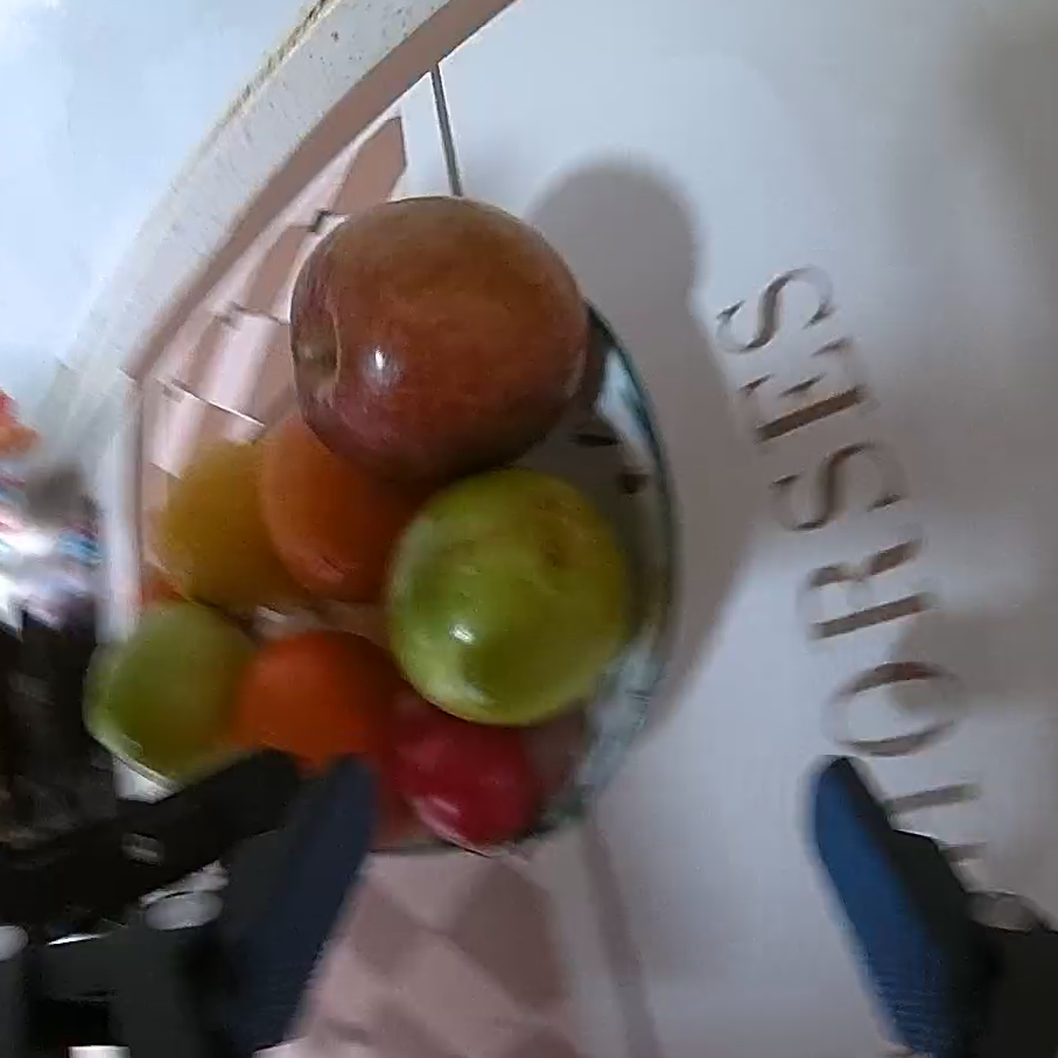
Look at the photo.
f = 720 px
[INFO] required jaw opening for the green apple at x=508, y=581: 53 mm.
